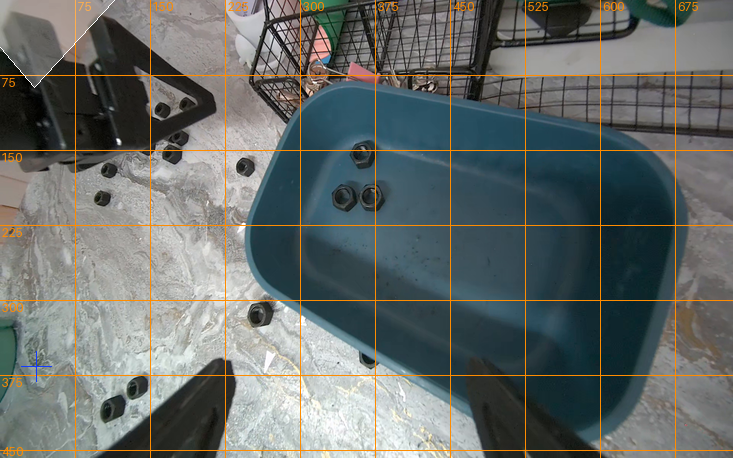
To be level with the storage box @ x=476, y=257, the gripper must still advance 11cm.
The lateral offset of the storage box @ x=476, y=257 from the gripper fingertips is 10cm right.
